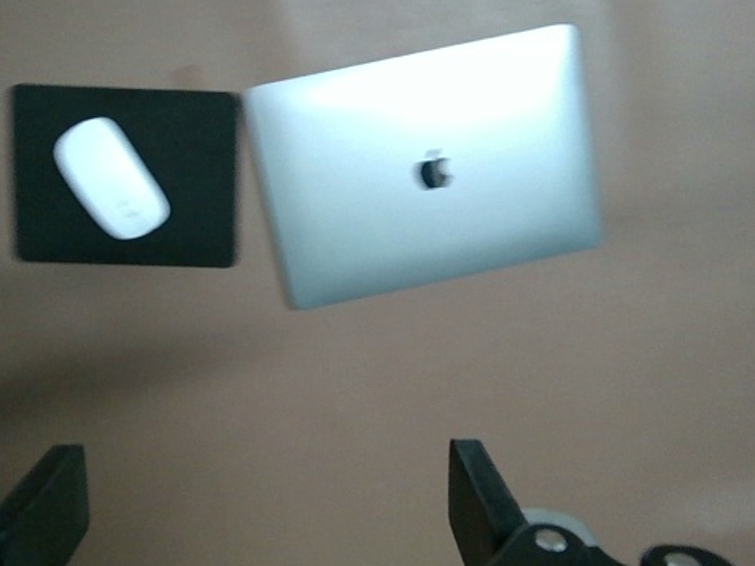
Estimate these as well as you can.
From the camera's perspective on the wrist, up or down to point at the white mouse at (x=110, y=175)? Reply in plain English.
In image space, the end effector points at the white mouse at (x=110, y=175) after moving up.
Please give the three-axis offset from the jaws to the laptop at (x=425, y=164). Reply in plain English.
Measured from the fingertips in the gripper frame, the laptop at (x=425, y=164) lies 4.5 inches to the right, 3.2 inches up and 16.2 inches forward.
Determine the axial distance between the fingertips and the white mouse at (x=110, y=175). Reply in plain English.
Along where the gripper points, the separation between its tips and the white mouse at (x=110, y=175) is 15.0 inches.
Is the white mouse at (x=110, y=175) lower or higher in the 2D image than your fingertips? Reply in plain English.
In the 2D image, the white mouse at (x=110, y=175) appears higher than the fingertips.
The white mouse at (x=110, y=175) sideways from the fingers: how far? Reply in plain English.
Measured left/right from the fingertips, the white mouse at (x=110, y=175) sits 6.5 inches to the left.
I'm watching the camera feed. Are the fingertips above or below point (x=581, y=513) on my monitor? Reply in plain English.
In the image, the fingertips are above point (x=581, y=513).
